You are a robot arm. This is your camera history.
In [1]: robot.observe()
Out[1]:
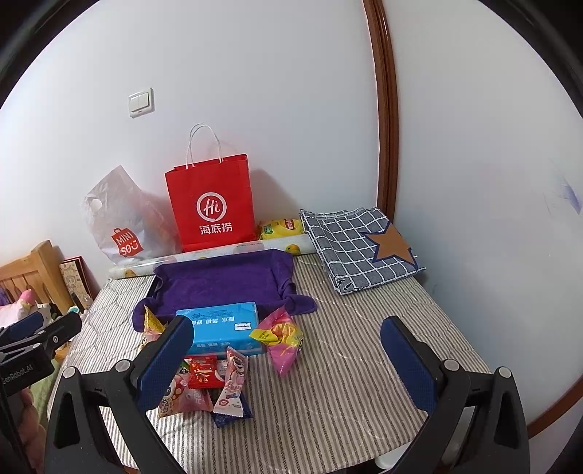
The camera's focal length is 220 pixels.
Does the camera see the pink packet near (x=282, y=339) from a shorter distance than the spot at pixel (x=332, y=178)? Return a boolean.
True
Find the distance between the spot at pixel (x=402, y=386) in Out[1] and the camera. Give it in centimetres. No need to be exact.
28 cm.
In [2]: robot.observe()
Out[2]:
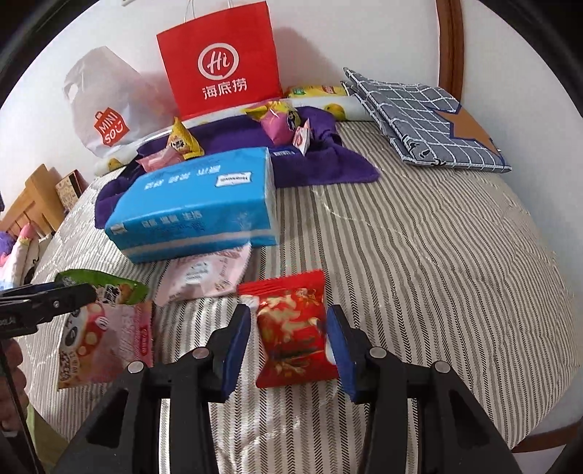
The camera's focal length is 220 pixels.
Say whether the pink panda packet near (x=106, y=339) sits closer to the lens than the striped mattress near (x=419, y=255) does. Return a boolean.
True
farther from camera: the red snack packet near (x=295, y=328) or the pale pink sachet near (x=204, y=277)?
The pale pink sachet.
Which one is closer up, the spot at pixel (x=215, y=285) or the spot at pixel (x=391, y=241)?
The spot at pixel (x=215, y=285).
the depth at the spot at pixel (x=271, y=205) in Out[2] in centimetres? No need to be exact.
17 cm.
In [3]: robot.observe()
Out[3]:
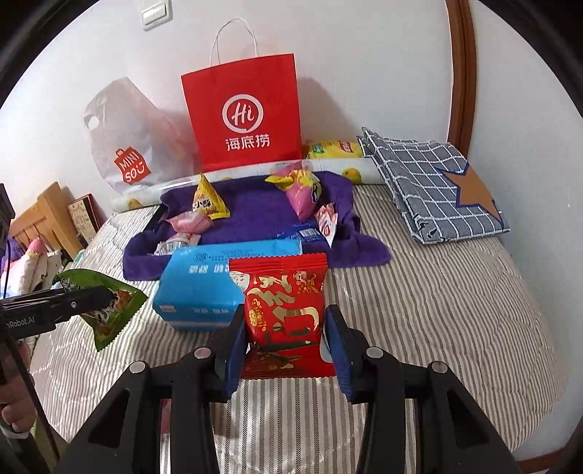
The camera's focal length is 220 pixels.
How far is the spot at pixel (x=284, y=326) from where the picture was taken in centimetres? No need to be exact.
10 cm.
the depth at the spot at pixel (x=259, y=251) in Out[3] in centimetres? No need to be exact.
23 cm.
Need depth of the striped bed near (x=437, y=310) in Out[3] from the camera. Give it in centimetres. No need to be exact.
22 cm.
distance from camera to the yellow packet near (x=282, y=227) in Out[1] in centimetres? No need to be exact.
69 cm.
